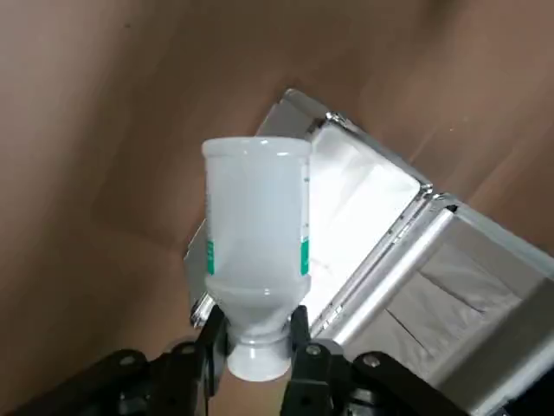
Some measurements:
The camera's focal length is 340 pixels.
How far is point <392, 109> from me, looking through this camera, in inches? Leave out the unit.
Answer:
16.8
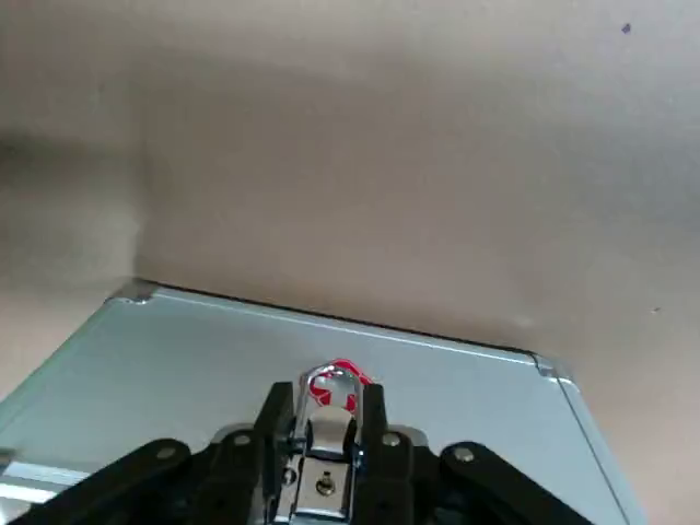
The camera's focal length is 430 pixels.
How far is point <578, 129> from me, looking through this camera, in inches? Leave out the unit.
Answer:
7.2
